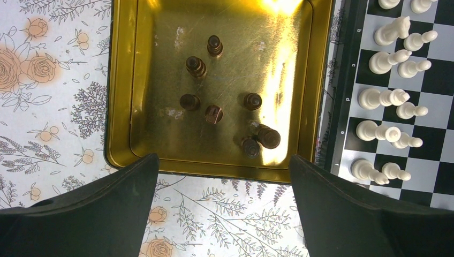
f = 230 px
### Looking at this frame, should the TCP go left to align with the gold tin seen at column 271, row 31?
Nope

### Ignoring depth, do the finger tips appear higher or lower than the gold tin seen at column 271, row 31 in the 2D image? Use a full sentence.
The finger tips are lower in the 2D image.

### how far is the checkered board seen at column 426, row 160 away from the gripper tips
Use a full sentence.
The checkered board sits 20.7cm from the gripper's fingertips.

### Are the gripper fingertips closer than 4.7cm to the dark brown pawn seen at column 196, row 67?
Nope

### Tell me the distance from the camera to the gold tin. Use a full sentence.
In camera coordinates, the gold tin has a depth of 22.1cm.

